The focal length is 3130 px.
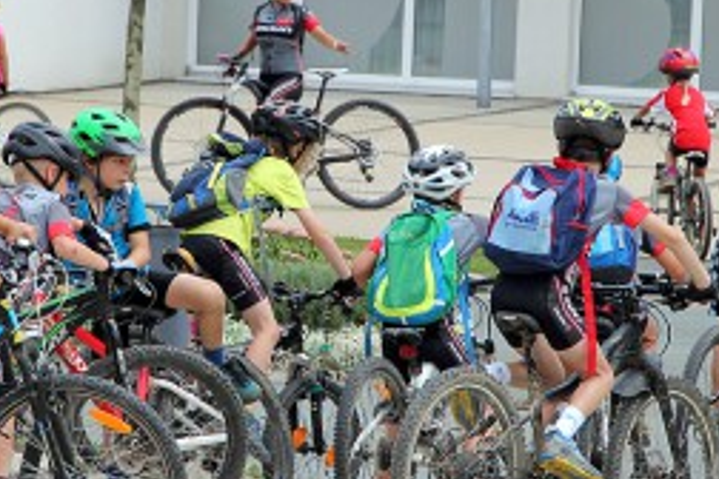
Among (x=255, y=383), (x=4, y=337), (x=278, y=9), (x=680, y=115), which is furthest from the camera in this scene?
(x=278, y=9)

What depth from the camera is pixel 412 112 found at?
30.7 m

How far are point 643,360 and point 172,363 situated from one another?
1605mm

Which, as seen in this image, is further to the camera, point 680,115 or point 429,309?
point 680,115

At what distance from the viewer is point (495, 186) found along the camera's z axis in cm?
2282

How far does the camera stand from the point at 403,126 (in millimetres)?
22270

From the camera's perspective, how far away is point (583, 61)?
33.4 metres

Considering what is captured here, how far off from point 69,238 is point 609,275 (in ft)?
6.99

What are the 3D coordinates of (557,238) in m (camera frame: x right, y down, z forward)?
(0.64, 0.00, 10.10)

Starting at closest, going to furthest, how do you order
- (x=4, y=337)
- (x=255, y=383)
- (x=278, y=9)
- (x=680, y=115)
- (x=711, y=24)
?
(x=4, y=337)
(x=255, y=383)
(x=680, y=115)
(x=278, y=9)
(x=711, y=24)

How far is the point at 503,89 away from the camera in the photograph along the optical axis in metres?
33.5

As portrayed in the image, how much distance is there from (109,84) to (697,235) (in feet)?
47.7

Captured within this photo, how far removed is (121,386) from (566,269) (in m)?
1.83

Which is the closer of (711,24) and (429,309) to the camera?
(429,309)

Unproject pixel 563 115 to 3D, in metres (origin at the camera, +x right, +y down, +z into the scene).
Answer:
(0.67, -0.41, 10.31)

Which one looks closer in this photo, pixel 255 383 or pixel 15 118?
pixel 255 383

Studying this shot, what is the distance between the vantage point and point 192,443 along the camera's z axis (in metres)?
9.74

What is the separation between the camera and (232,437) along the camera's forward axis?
9754 millimetres

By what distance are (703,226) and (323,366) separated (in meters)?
8.65

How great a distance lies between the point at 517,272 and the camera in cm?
1020

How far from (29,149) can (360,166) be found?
11661 mm

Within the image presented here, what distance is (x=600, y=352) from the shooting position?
10250 millimetres

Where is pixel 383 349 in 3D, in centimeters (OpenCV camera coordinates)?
(8, 36, 1036)
